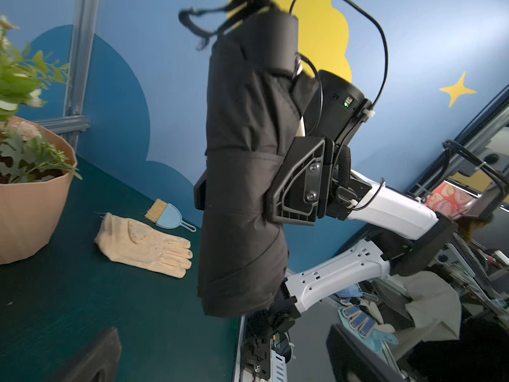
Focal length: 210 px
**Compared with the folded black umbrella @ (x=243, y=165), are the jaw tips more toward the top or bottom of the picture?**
The jaw tips are closer to the bottom edge than the folded black umbrella @ (x=243, y=165).

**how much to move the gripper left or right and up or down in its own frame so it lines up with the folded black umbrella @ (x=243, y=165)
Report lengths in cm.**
It's 1.0 cm right and 5.1 cm up in the gripper's frame.

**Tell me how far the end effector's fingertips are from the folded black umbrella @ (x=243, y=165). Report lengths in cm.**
The gap is 7.4 cm.

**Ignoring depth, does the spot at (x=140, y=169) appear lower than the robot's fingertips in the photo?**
No.

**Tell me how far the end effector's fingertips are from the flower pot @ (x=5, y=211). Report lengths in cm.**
The gap is 36.3 cm.

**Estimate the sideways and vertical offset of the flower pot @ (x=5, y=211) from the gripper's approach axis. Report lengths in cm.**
The alignment correction needed for the flower pot @ (x=5, y=211) in the tool frame is 30.1 cm left and 5.4 cm down.

